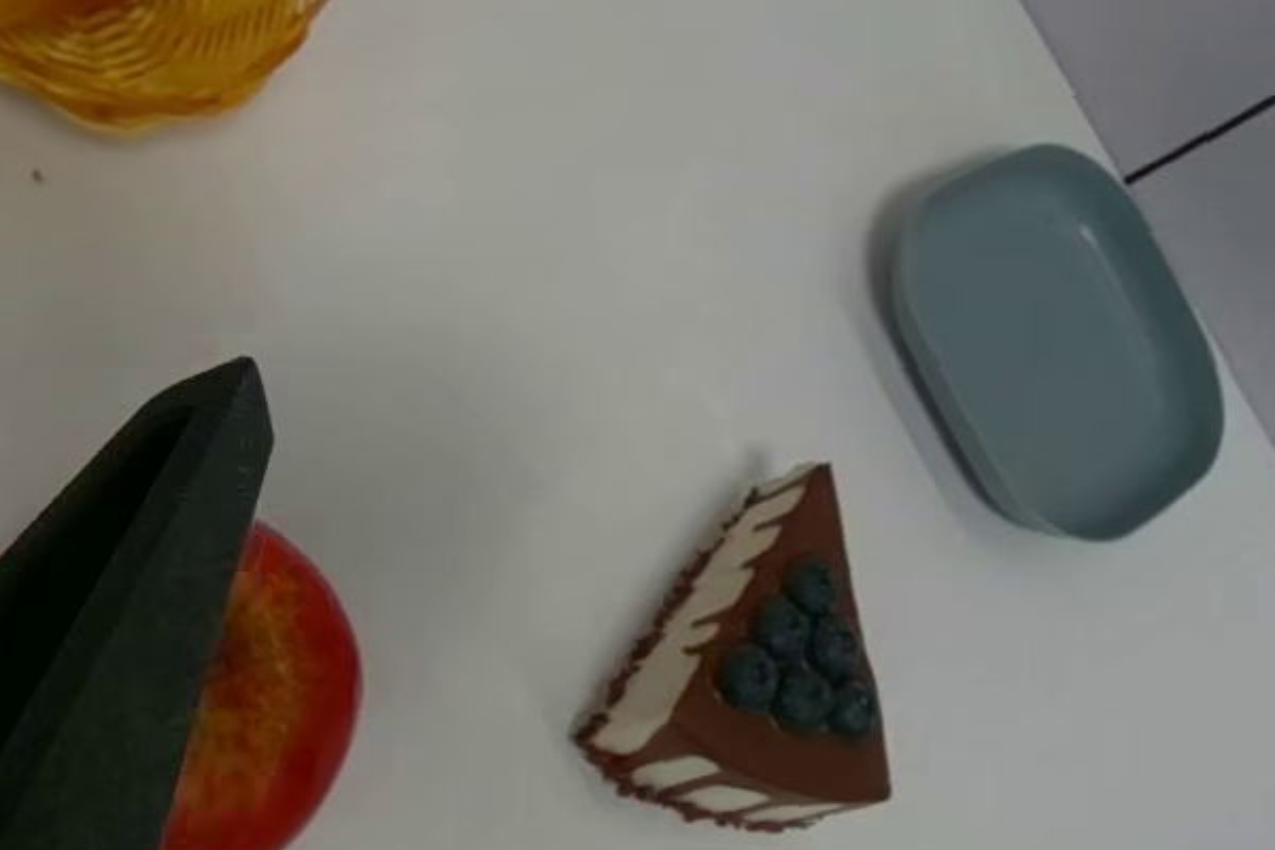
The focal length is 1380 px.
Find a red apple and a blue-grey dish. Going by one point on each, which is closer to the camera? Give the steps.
Red apple: pixel (281, 693), depth ≈ 25.1 cm
Blue-grey dish: pixel (1055, 338), depth ≈ 49.5 cm
Compare the depths: 25.1 < 49.5
Answer: red apple
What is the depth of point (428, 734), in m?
0.337
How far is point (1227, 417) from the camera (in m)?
0.547
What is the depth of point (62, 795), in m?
0.078
